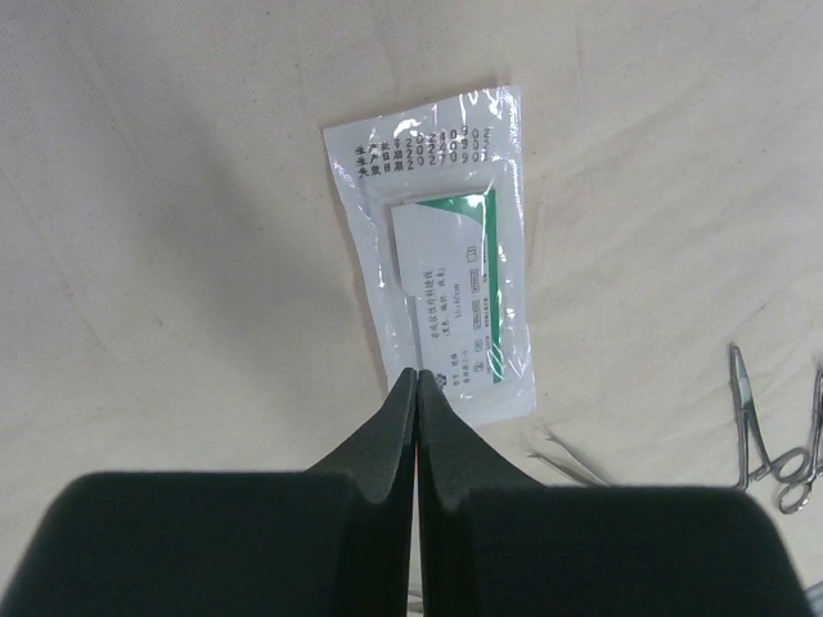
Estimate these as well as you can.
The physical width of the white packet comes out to 58 mm.
